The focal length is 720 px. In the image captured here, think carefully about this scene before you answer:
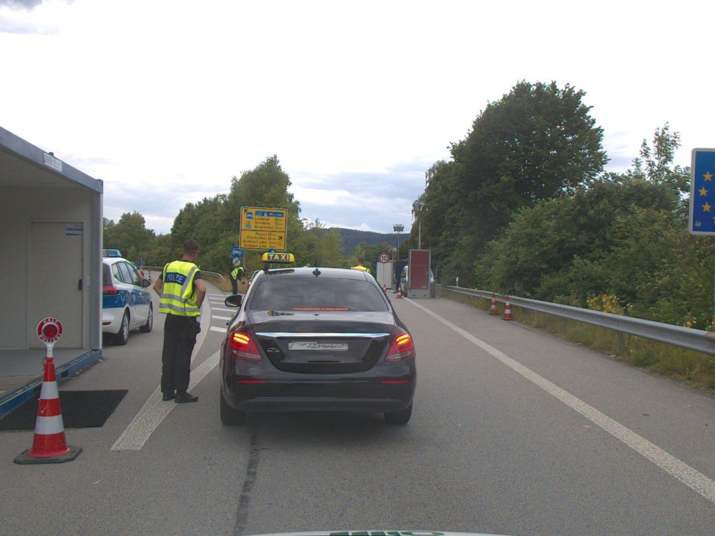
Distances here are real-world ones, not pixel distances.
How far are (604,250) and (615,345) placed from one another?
10.2 m

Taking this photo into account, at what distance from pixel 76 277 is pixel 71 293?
26 centimetres

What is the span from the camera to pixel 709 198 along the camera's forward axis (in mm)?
13157

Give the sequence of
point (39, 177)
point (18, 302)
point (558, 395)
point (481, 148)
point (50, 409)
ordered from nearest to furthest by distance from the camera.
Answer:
point (50, 409) → point (558, 395) → point (39, 177) → point (18, 302) → point (481, 148)

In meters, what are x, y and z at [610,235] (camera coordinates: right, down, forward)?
(8.12, -1.00, 23.27)

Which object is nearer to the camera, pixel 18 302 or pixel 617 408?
pixel 617 408

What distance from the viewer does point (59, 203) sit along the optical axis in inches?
462

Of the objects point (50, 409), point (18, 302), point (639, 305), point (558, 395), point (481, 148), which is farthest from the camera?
point (481, 148)

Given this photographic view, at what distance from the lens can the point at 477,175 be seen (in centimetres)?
4275

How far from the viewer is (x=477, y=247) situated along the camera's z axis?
43.9m

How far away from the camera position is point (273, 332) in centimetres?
605

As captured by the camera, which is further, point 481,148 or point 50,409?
point 481,148

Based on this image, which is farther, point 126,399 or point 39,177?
point 39,177

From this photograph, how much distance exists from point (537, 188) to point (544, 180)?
2387 mm

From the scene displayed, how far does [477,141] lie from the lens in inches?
1654

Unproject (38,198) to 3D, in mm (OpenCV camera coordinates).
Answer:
(-5181, -1071, 11659)

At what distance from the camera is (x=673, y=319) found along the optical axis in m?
13.8

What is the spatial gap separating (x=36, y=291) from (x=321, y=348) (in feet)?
24.6

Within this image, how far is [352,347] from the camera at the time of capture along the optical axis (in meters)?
6.11

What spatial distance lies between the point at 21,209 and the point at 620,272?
14965mm

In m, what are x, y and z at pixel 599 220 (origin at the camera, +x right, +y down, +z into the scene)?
(7.87, -1.47, 23.56)

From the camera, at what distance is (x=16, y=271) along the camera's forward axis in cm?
1161

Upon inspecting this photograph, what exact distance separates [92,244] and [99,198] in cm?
73
